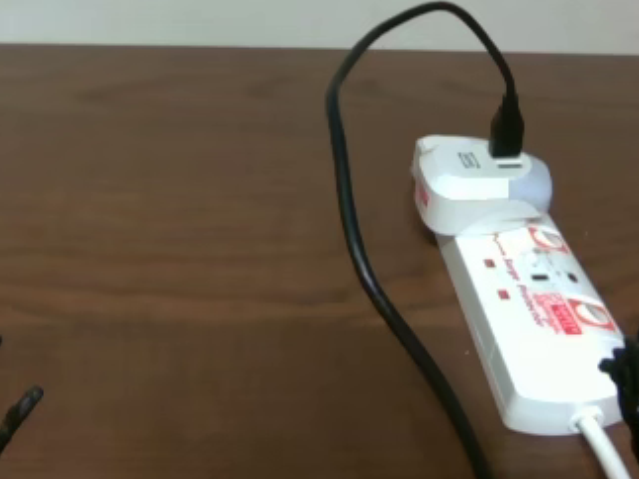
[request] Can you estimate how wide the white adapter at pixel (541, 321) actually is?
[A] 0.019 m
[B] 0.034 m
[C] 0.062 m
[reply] C
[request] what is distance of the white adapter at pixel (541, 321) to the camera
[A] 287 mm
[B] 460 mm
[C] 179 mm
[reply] A
